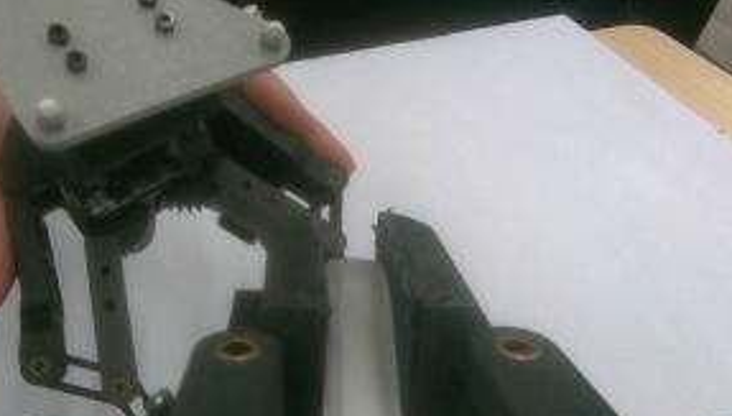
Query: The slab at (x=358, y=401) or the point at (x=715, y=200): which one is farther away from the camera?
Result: The farther one is the point at (x=715, y=200).
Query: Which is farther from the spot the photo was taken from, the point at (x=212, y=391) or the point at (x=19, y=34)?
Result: Probably the point at (x=19, y=34).
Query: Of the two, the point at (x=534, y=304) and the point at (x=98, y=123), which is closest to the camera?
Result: The nearer one is the point at (x=98, y=123).
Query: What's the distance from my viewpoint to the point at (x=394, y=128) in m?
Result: 0.421 metres or so.
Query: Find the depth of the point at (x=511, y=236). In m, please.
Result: It's about 0.348 metres away.
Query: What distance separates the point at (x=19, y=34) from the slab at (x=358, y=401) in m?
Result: roughly 0.109 metres
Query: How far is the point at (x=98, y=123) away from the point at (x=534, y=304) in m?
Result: Around 0.253 metres.
